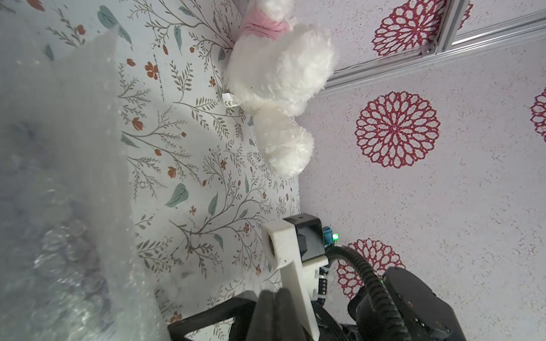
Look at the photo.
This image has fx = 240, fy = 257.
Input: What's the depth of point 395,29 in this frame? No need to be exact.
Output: 56 cm
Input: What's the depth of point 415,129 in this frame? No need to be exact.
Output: 62 cm
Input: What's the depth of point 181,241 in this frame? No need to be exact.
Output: 24 cm
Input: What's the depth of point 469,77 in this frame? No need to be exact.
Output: 59 cm
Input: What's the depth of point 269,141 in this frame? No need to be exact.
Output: 31 cm
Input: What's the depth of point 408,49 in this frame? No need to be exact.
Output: 62 cm
